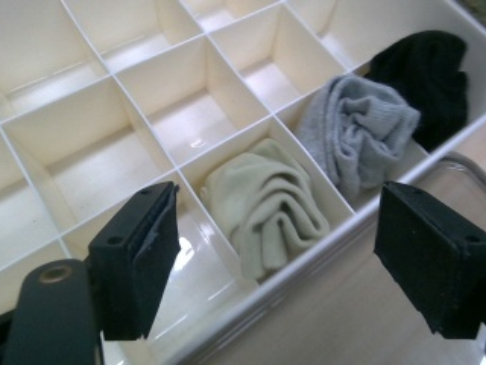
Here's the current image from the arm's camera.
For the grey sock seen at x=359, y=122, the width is 5.0 cm.
